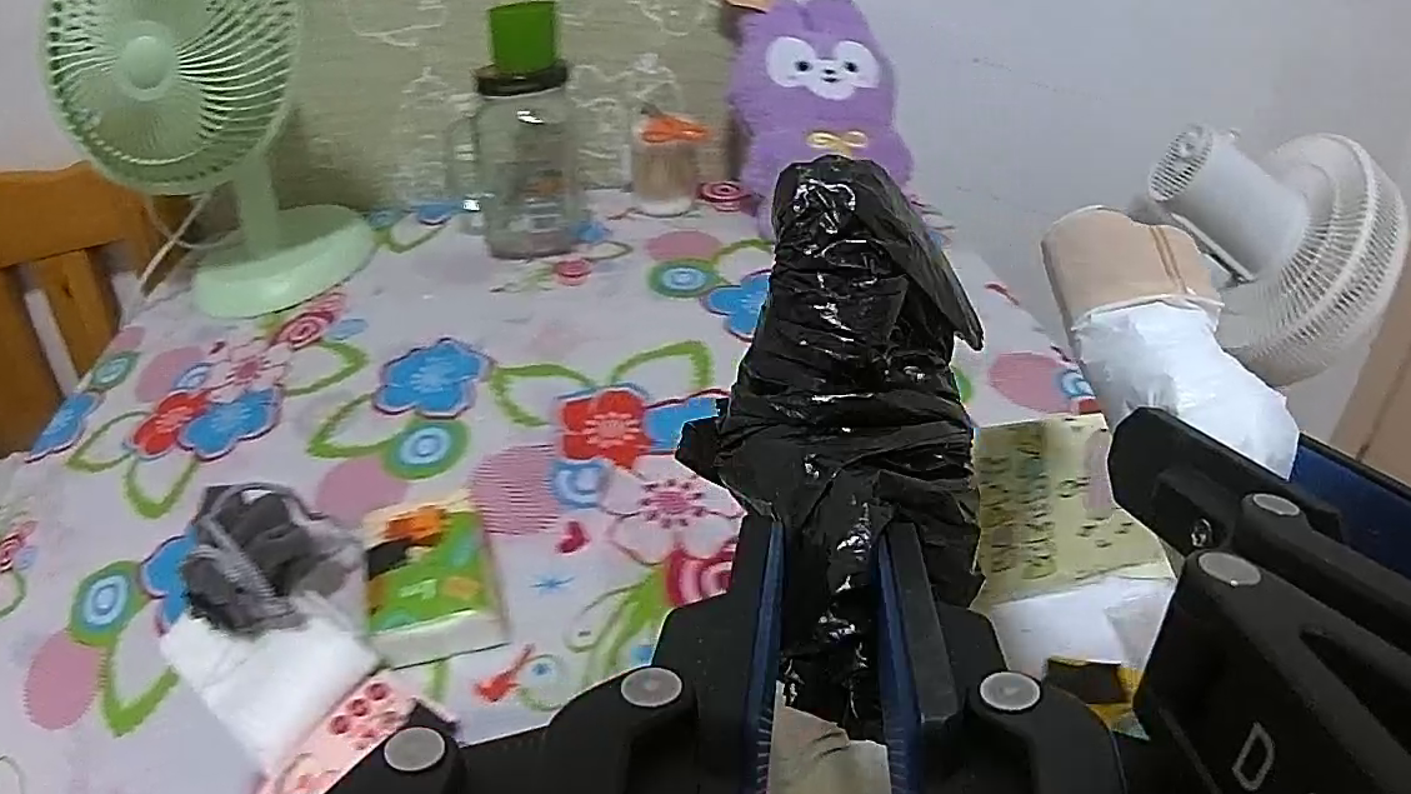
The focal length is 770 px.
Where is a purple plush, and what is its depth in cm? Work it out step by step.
Pixel: (814, 79)
Endpoints: (741, 123), (895, 90)
Size in the image = √((895 − 741)² + (123 − 90)²) = 157 px
Real size ≈ 12.9 cm
Depth = focal length × real size ÷ size in the image = 770 × 12.9 ÷ 157 = 63.3 cm
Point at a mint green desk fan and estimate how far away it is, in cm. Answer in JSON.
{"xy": [210, 45], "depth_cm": 33.3}
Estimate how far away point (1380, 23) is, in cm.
77.7
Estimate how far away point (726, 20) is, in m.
0.633
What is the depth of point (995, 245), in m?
0.823
